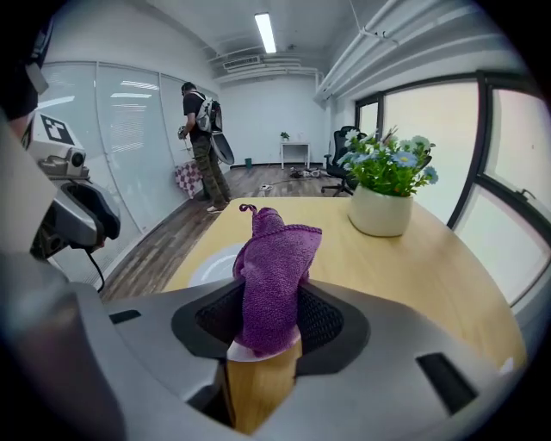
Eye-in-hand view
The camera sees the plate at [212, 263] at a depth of 0.17 metres.
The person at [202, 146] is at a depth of 1.30 metres.
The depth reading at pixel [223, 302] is 0.07 metres.
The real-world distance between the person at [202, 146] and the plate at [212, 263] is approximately 1.60 metres.
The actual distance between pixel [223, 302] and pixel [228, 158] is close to 1.71 metres.
